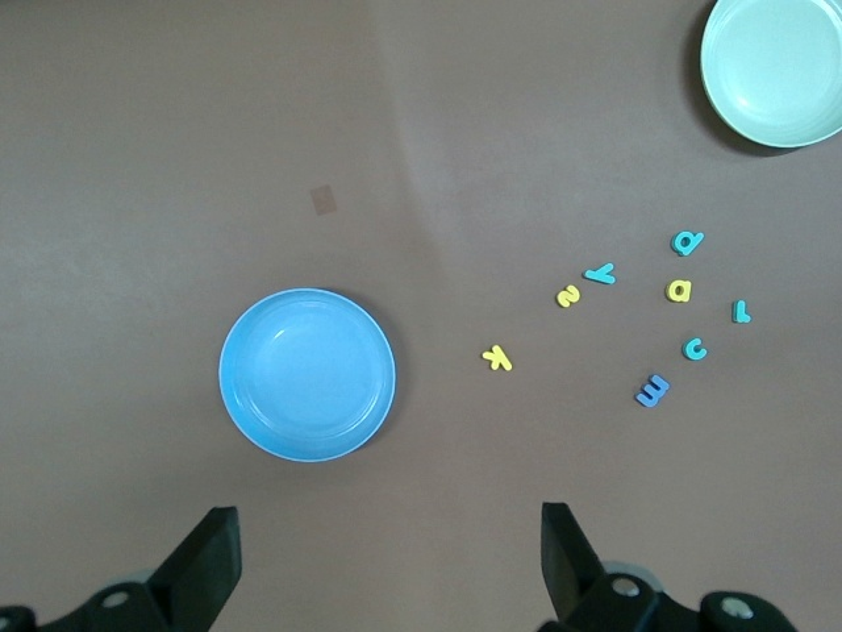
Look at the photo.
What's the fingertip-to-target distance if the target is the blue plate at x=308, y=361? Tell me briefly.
Roughly 17.4 inches.
